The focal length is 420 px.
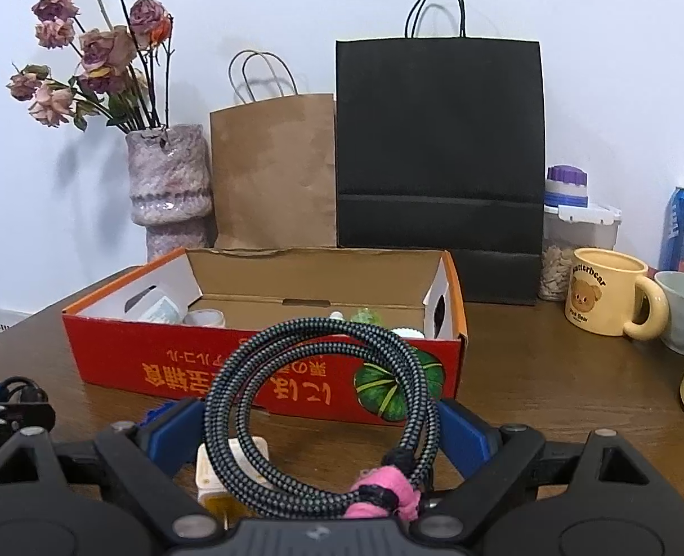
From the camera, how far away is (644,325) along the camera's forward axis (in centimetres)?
35.9

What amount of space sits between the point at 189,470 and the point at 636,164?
681 mm

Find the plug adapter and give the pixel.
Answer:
(210,478)

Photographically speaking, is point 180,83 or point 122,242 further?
point 122,242

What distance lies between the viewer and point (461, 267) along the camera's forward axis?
503 mm

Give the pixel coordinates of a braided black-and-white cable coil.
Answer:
(319, 343)

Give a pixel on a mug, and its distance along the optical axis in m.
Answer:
(606, 298), 0.388 m

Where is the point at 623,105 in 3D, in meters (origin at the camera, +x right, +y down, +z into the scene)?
(0.424, -0.265, 0.484)

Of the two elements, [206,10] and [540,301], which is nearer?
[540,301]

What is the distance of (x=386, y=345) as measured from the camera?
0.506 ft

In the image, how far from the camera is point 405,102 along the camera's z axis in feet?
1.534

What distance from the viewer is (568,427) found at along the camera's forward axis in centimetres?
26.0

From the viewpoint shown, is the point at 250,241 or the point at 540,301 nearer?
the point at 540,301

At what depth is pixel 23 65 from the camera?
701mm

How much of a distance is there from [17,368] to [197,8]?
624mm

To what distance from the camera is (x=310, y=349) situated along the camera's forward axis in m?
0.156

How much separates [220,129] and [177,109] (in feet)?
0.409

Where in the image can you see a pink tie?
(402, 486)

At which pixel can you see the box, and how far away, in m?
(296, 399), 0.285 m

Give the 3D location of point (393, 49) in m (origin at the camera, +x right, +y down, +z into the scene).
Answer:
(0.065, -0.278, 0.453)

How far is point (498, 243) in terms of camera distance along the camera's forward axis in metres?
0.483

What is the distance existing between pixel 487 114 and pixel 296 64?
1.018ft
